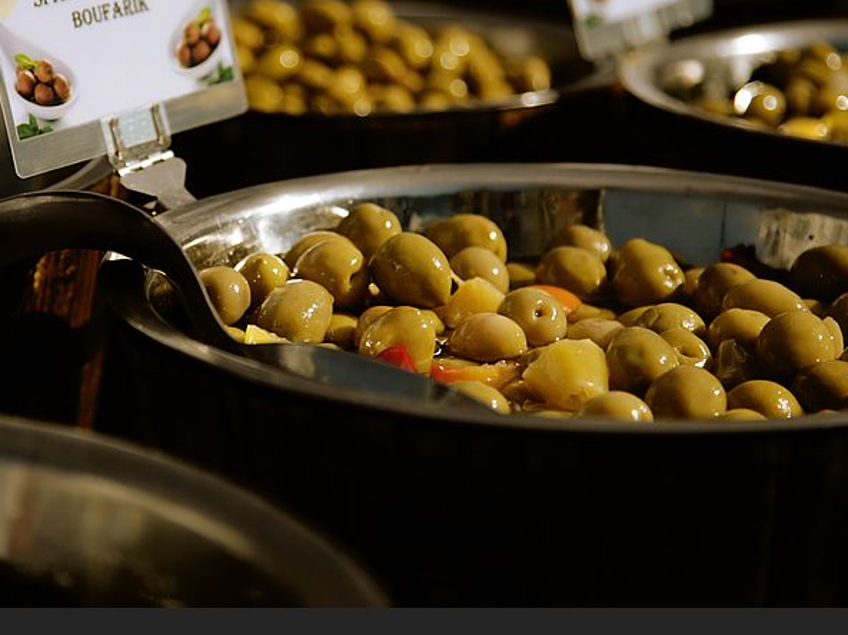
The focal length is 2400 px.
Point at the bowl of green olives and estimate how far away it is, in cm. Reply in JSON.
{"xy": [389, 92], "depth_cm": 116.8}
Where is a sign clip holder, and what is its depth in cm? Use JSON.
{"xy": [146, 156], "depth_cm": 87.7}
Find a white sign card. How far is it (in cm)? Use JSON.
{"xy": [103, 19], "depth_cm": 85.9}
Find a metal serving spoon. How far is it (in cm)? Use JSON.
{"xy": [106, 233], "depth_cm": 75.5}
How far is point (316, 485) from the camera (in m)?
0.696
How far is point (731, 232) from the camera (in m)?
0.894
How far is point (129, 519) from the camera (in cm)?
60.8
